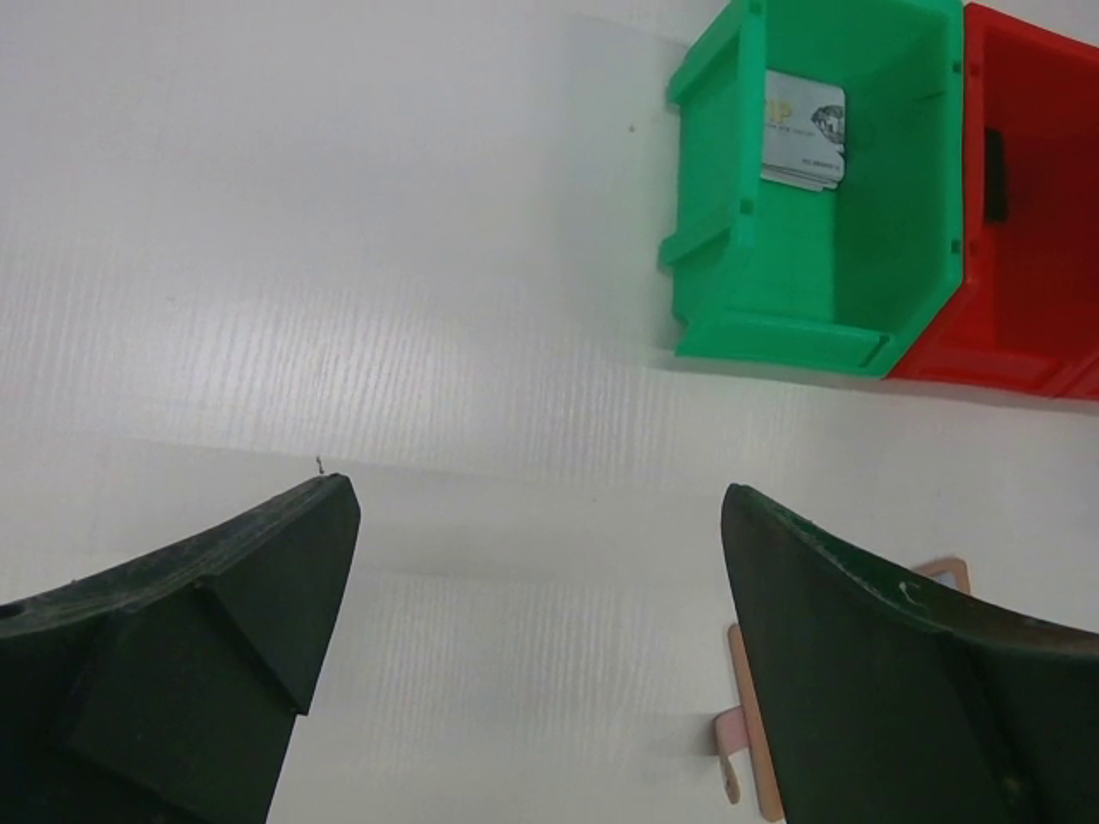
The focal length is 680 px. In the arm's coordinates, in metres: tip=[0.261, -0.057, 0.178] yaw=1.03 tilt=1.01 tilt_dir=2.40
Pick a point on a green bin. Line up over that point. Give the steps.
Green bin: pixel (792, 275)
Spot straight below the gripper: (442, 482)
Gap right in the image: about 0.189 m
Gap up in the image: about 0.114 m
Image right, in the arm's axes = (cos(yaw), sin(yaw)) = (cos(1.03), sin(1.03)) = (0.515, 0.857)
Image up, in the arm's axes = (-sin(yaw), cos(yaw)) = (-0.857, 0.515)
Move = gap right * image right + gap up * image up = 0.189 * (0.515, 0.857) + 0.114 * (-0.857, 0.515) = (0.000, 0.221) m
Goal = tip + move = (0.261, -0.057) + (0.000, 0.221) = (0.261, 0.164) m
Distance to move = sqrt(0.000^2 + 0.221^2) = 0.221 m
Lined up before moving (within 0.02 m)? 0.221 >= 0.02, so no
